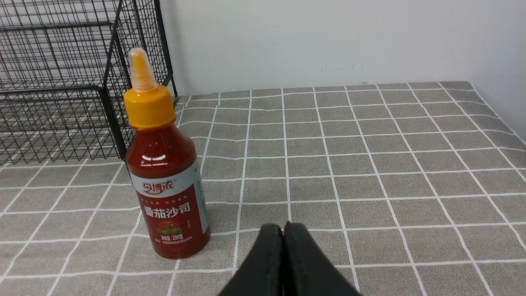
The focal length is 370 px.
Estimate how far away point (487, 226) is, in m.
0.343
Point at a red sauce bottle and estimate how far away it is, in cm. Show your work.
Location: (166, 176)
Endpoints: (126, 163), (193, 142)
Span in the image = sqrt((193 - 126)^2 + (163 - 142)^2) = 70 px
Real span ≈ 5.2 cm
Depth = focal length * real span / span in the image = 370 * 5.2 / 70 = 27.5 cm
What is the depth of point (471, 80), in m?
0.592
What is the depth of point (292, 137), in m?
0.481
